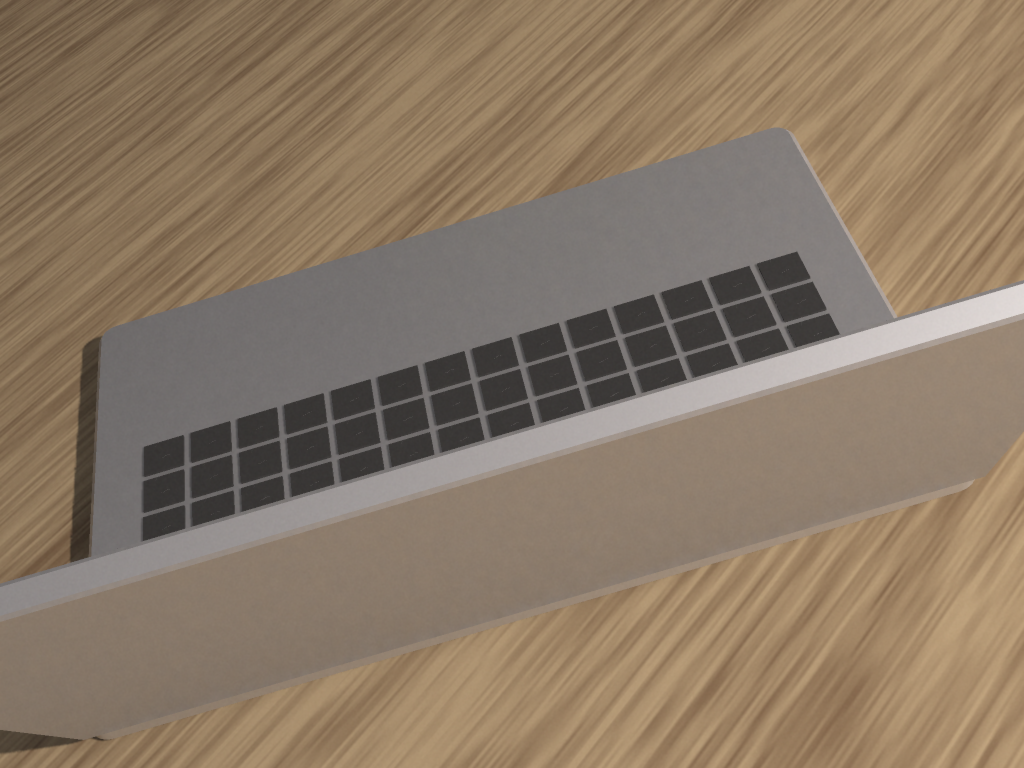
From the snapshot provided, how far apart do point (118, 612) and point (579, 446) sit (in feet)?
0.369

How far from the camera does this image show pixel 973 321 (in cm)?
31.2

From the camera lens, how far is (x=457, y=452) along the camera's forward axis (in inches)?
12.47

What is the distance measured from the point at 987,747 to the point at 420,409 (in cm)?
23.7

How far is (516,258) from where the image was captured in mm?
619

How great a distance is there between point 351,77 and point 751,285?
11.44 inches

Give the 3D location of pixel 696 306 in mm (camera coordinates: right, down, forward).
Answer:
(69, -29, 571)

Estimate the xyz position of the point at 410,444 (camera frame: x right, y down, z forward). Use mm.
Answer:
(-37, 22, 555)

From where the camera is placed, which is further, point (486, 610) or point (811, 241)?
point (811, 241)

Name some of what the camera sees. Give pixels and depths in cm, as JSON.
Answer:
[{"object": "laptop", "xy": [480, 372], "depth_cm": 57.4}]

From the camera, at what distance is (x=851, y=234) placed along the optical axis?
59.9 cm

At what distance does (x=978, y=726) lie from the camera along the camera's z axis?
43.7cm

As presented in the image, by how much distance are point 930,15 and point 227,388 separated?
1.179 ft

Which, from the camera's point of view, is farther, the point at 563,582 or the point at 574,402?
the point at 574,402

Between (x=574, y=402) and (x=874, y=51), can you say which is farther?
(x=874, y=51)

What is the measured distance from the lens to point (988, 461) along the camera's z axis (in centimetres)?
46.5

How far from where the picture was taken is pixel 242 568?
0.333m

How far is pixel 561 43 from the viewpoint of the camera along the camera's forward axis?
749 mm
